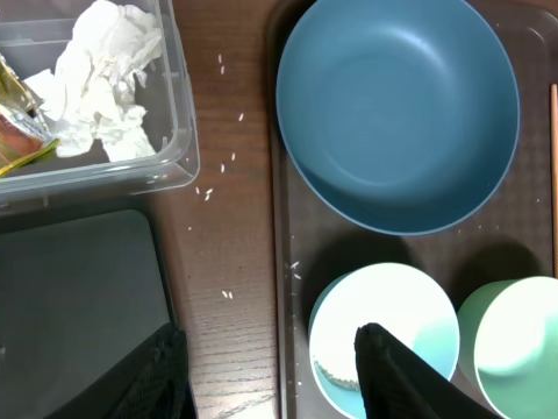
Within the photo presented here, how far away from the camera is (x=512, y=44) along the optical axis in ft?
1.203

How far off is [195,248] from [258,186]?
0.236 feet

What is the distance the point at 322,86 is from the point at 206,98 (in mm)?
99

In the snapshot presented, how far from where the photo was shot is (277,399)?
0.312m

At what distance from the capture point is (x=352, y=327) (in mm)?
321

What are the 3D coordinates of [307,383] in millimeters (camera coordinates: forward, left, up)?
(315, -23, -145)

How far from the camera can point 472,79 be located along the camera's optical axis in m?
0.323

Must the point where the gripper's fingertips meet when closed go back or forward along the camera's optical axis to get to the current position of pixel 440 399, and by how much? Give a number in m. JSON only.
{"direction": "back", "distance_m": 0.036}

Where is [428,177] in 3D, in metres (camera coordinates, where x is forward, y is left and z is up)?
(0.334, -0.130, 0.028)

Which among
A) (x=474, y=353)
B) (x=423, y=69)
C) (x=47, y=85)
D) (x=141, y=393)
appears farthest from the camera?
(x=423, y=69)

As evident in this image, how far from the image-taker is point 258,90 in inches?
12.56

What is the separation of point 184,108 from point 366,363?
166mm

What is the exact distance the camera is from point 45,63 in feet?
0.919

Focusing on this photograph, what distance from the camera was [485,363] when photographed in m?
0.345

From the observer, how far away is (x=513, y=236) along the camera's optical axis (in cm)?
35.8

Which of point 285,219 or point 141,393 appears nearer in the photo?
point 141,393

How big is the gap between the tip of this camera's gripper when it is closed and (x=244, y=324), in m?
0.223

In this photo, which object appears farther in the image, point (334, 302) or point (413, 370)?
point (334, 302)

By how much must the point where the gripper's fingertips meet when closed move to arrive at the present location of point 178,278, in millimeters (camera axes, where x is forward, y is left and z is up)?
(204, 77, -21)

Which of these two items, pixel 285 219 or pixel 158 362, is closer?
pixel 158 362

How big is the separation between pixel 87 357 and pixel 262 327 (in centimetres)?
13.6

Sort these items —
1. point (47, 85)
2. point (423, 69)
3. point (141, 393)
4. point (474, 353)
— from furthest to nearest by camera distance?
point (423, 69) → point (474, 353) → point (47, 85) → point (141, 393)

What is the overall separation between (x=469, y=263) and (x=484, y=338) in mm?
68

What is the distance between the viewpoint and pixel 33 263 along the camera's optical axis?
27.7cm

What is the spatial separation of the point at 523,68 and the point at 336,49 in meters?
0.193

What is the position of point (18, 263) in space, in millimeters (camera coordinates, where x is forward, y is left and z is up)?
(275, 196, -40)

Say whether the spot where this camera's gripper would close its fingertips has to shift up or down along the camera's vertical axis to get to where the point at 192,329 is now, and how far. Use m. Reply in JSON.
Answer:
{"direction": "down", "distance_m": 0.062}
